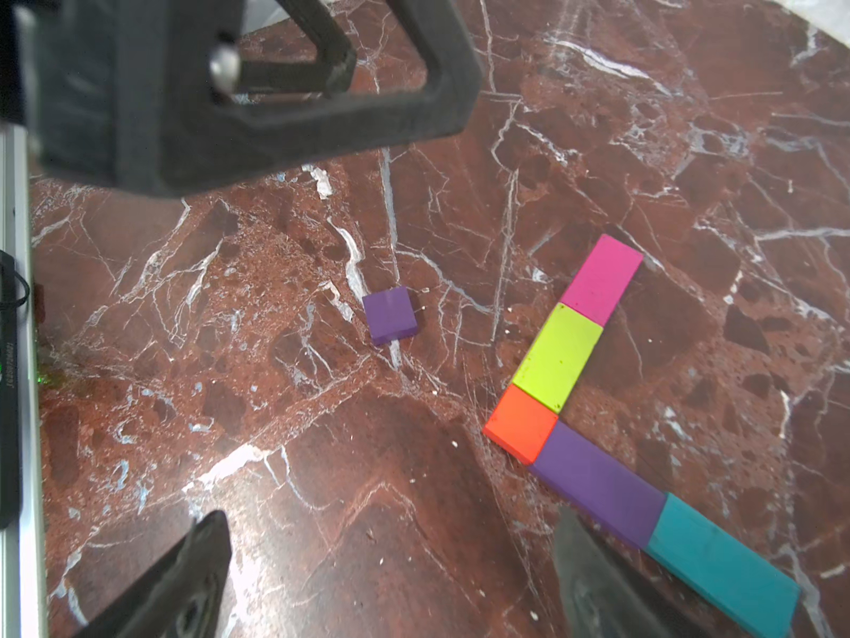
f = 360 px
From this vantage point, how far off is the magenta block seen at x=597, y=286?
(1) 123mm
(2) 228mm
(2) 228mm
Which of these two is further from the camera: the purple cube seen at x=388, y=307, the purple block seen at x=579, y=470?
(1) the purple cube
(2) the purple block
(1) the purple cube
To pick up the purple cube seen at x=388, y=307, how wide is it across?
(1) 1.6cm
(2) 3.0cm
(2) 3.0cm
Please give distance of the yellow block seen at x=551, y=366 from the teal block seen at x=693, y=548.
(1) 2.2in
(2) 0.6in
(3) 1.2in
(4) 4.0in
(4) 4.0in
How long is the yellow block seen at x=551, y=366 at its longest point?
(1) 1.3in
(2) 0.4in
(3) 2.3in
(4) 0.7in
(3) 2.3in
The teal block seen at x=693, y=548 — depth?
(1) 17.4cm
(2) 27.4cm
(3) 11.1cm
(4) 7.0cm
(1) 17.4cm
